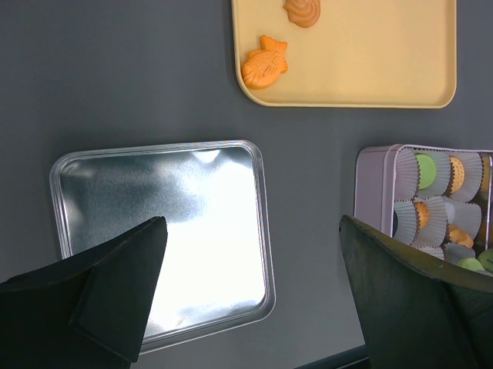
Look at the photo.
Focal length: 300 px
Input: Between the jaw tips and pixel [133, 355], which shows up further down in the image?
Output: In the image, pixel [133, 355] appears further down.
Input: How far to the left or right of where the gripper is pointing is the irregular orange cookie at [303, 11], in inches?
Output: About 2.0 in right, I think.
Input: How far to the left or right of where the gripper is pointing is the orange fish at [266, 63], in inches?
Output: About 0.5 in right, I think.
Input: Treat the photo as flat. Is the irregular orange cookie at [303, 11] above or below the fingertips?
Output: The irregular orange cookie at [303, 11] appears above the fingertips in the photo.
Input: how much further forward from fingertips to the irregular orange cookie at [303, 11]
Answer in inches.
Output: The irregular orange cookie at [303, 11]: 9.9 in.
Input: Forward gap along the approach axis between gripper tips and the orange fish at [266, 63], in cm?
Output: 19.3 cm.
